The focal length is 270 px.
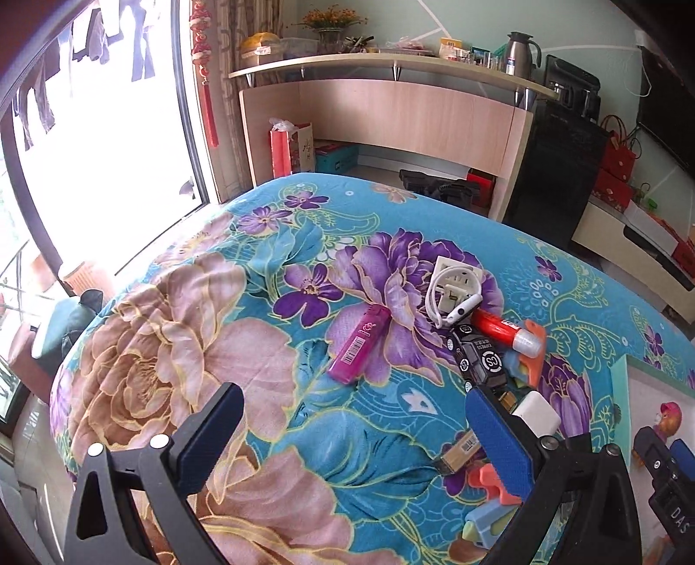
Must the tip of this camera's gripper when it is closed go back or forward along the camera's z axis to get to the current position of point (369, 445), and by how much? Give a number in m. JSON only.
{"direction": "forward", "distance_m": 0.034}

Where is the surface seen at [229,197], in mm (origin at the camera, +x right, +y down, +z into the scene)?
(-693, -611, 1300)

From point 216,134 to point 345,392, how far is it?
1.402m

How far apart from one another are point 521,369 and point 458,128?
1.288 m

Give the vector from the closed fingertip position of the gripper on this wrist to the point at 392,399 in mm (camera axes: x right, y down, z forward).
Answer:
(30, 34, 58)

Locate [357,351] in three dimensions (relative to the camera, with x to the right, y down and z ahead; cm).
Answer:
(0.4, 3.5, 20.5)

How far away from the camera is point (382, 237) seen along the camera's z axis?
1.043ft

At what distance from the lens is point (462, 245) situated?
313 millimetres

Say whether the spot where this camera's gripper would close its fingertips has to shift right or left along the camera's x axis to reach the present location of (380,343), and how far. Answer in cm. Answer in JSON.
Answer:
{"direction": "right", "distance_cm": 2.4}

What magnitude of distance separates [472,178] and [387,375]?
4.421ft

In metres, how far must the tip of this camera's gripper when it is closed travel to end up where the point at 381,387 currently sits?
0.074

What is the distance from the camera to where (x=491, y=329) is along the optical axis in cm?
20.8

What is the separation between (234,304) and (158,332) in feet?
0.280

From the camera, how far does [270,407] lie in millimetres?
179

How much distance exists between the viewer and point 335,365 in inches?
7.81

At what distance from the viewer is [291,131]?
1.034 metres

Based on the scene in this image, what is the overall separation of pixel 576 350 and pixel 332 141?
1609mm

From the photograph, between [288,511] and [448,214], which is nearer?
[288,511]

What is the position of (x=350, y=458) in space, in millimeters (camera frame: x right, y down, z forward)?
(-1, 101, 158)

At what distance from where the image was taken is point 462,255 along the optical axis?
0.990 ft

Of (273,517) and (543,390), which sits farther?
(543,390)

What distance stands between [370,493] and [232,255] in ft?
0.889

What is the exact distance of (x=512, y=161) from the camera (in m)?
0.710

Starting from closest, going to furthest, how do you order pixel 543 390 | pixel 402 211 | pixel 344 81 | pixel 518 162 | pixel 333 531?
pixel 333 531 → pixel 543 390 → pixel 402 211 → pixel 518 162 → pixel 344 81

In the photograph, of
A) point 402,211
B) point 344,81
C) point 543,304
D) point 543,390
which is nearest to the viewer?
point 543,390

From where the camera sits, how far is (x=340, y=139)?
1.341 m

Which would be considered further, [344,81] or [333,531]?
[344,81]
